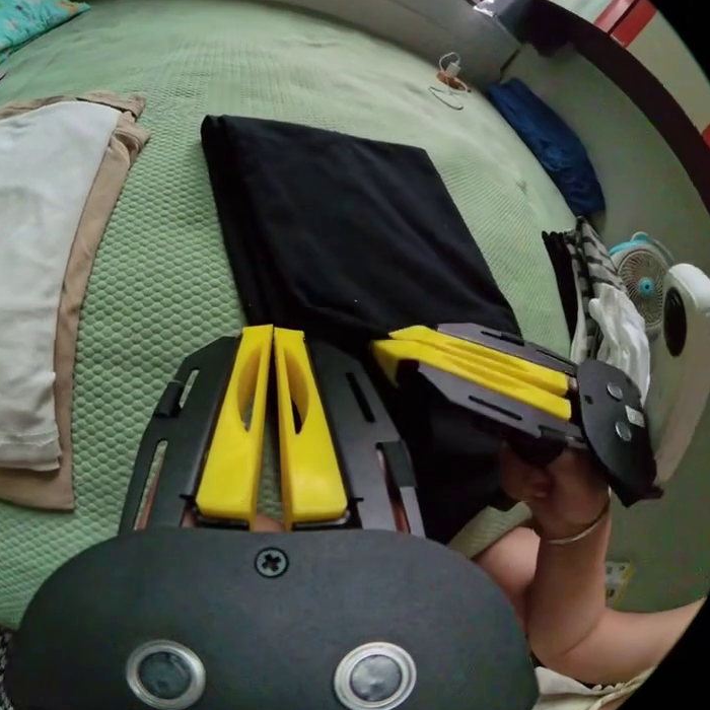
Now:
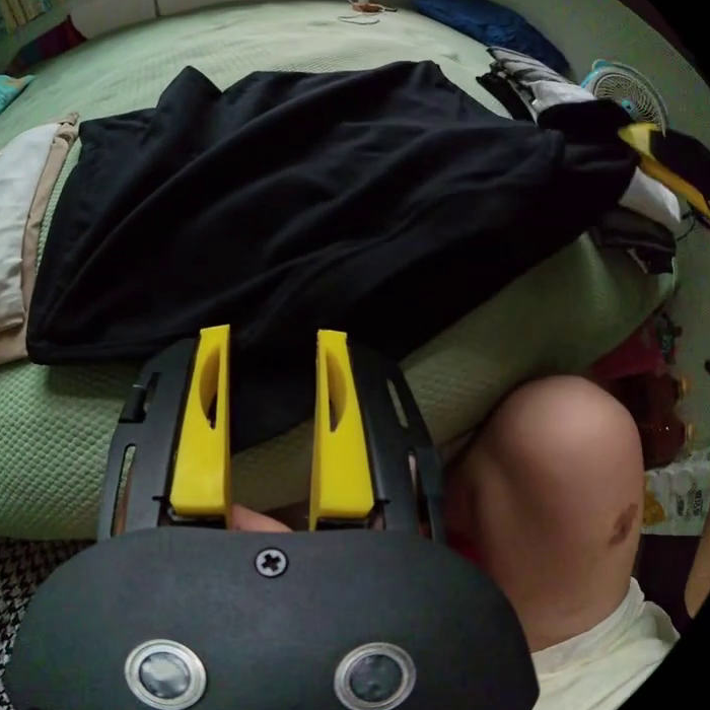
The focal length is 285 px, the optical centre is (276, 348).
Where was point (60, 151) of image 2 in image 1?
[117, 168]
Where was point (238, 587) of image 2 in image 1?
on the gripper
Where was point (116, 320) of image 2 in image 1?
hidden
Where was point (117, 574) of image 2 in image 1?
on the gripper
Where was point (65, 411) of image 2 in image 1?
hidden
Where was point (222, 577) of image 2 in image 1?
on the gripper
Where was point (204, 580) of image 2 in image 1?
on the gripper
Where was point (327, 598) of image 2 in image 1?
on the gripper
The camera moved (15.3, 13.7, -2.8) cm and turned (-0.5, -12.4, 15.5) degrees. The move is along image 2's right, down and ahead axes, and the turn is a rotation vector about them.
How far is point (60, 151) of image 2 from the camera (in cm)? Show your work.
Same point in image 1: (117, 168)
Lens distortion: too large to triangulate
Depth ≈ 25.8 cm
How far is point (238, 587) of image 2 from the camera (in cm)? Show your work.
Same point in image 1: it moves with the camera, so can't triangulate
Depth ≈ 4.2 cm
